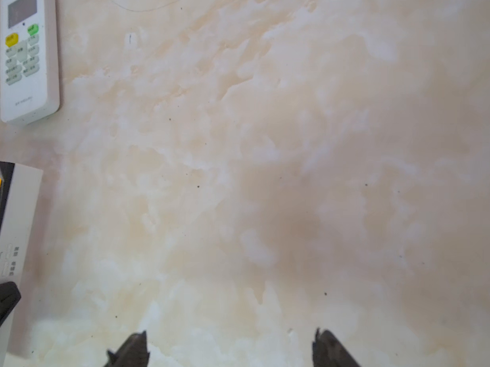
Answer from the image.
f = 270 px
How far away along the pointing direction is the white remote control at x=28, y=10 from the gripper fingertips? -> Roughly 23cm
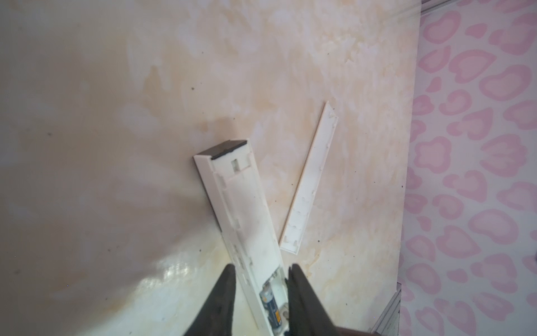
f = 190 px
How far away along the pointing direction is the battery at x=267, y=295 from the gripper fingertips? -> Roughly 2cm
